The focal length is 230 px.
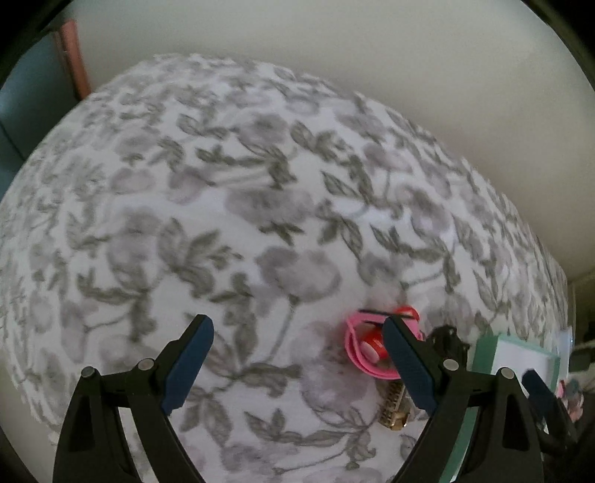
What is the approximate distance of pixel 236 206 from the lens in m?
0.19

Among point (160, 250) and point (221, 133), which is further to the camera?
point (221, 133)

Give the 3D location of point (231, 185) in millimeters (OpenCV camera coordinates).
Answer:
(-62, -67, 205)

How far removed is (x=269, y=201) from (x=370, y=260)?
104 mm

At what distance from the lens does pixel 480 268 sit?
21.4 cm

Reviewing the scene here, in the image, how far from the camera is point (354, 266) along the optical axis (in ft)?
0.63

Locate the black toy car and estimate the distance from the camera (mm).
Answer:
(446, 340), 145 mm

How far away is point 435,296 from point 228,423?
215 millimetres

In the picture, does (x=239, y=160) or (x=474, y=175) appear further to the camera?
(x=474, y=175)

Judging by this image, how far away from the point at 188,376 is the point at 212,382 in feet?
0.28

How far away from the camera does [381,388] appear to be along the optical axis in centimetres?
15.7

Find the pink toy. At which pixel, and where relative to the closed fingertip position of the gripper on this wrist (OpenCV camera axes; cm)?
(366, 349), offset (5.2, 3.5, 2.3)

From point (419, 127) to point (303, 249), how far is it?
1.001 feet

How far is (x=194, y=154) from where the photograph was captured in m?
0.22

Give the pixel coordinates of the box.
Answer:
[483,357]

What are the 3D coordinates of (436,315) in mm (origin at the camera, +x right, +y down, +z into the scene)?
(135, 58, 186)

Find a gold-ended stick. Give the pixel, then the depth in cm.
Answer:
(394, 407), 13.8 cm

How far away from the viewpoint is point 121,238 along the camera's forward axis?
0.556 feet

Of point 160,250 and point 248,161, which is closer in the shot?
point 160,250

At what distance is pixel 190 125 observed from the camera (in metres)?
0.23

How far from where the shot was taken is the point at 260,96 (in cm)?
26.9
